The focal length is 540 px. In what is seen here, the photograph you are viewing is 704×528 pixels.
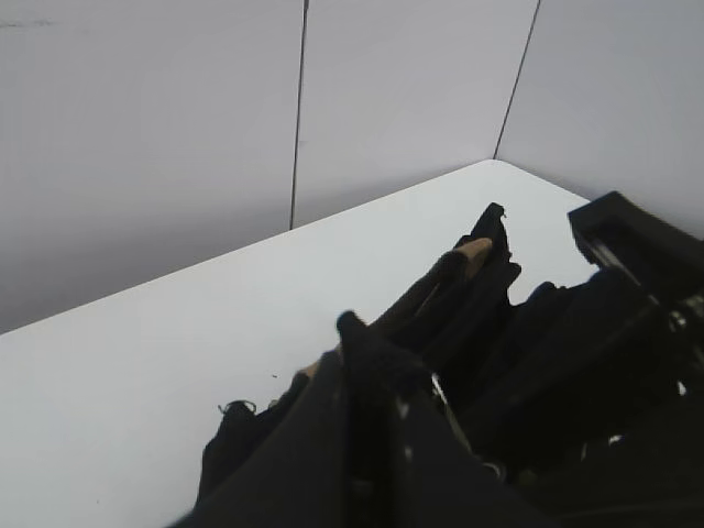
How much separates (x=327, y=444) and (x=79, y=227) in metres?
0.482

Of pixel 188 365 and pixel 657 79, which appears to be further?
pixel 657 79

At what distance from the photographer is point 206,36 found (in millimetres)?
477

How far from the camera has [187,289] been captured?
529 mm

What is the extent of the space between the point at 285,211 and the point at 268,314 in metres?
0.173

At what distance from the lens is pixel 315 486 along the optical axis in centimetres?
7.0

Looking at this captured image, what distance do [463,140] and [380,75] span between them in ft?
0.687

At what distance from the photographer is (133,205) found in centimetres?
51.7

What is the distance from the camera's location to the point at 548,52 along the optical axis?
74.0cm

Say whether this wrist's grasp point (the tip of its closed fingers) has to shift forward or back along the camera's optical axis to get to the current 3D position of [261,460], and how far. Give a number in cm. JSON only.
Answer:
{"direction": "back", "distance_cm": 4.3}

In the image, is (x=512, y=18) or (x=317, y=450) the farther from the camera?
(x=512, y=18)

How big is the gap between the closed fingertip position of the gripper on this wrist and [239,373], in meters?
0.343

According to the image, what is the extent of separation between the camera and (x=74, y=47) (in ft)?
1.373

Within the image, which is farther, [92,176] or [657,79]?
[657,79]

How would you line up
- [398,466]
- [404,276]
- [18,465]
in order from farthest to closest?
[404,276] > [18,465] > [398,466]

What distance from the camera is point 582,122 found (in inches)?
29.26

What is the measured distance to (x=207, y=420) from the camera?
40.8 centimetres

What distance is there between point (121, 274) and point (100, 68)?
0.205m

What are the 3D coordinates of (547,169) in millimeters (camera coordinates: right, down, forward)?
(289, -113, 804)

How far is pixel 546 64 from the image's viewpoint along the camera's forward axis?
74.8 cm

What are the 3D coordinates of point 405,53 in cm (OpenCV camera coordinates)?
(6.2, -22.3, 62.7)

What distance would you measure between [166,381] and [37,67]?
259mm

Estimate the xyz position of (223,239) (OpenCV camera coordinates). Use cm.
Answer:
(-14.3, -0.8, 60.4)

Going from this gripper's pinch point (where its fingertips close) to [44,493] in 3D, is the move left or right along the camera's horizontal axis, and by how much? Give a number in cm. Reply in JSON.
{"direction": "left", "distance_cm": 20.6}

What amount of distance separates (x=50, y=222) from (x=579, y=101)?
649mm

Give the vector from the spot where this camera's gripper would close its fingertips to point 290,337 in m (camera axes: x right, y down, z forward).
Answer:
(-0.056, 0.049, 0.357)

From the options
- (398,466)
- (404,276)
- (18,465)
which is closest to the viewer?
(398,466)
